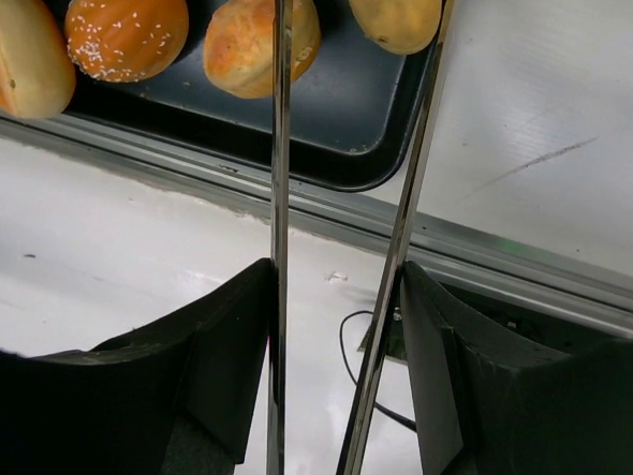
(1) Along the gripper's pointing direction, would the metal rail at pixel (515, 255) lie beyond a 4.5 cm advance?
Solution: Yes
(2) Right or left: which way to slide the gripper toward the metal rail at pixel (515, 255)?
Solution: Right, judging by the image.
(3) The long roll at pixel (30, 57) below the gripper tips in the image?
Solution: No.
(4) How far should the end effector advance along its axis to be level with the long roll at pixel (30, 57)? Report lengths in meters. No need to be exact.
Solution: 0.12 m from the fingertips.
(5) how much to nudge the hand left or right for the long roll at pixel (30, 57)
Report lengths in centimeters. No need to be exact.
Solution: That's 16 cm to the left.
